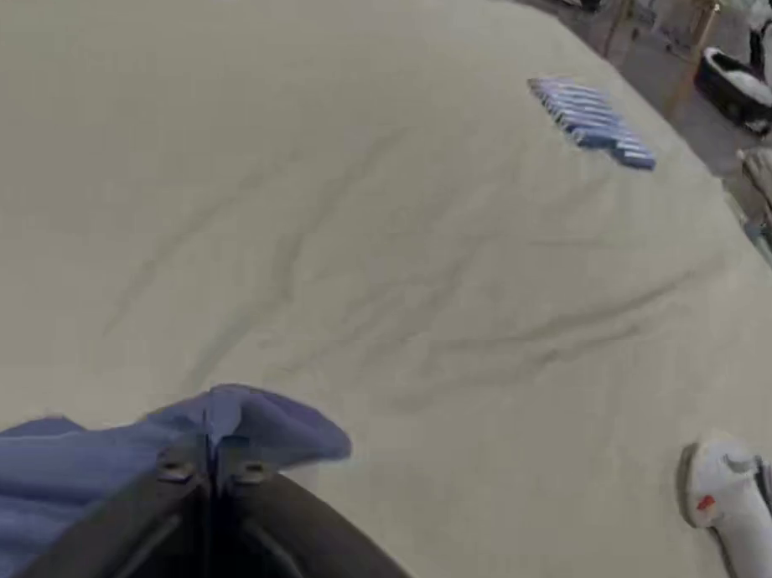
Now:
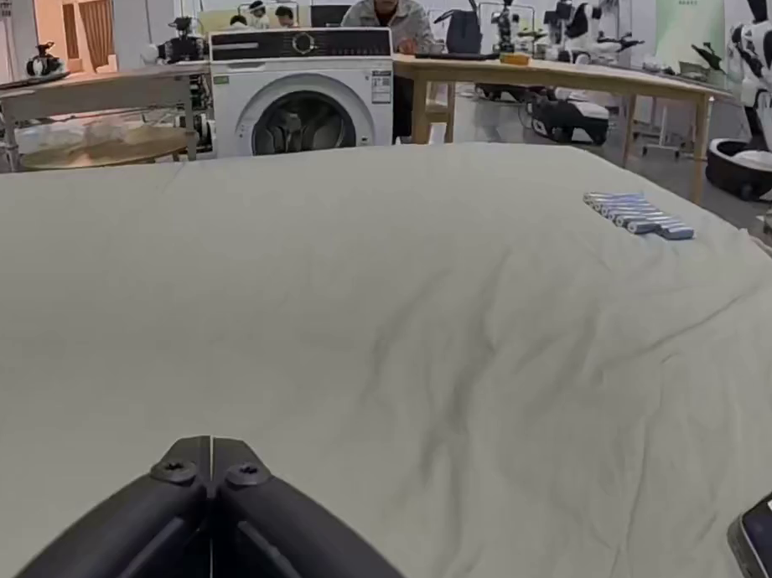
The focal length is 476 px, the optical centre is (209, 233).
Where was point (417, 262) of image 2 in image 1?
[266, 140]
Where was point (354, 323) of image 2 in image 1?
[144, 225]
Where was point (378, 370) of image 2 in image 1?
[141, 300]
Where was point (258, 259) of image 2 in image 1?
[79, 121]
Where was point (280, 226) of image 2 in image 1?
[127, 74]
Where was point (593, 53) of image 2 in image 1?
out of view
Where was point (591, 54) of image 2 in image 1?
out of view
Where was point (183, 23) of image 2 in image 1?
out of view
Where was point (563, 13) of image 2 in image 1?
out of view
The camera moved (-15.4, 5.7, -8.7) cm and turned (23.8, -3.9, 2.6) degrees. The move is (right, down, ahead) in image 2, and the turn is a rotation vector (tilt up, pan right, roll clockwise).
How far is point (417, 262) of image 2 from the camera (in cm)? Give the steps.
In image 1: (266, 140)
Lens distortion: too large to triangulate
Estimated depth ≈ 50.4 cm
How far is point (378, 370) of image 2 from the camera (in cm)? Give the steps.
In image 1: (141, 300)
Lens distortion: too large to triangulate
Estimated depth ≈ 35.4 cm
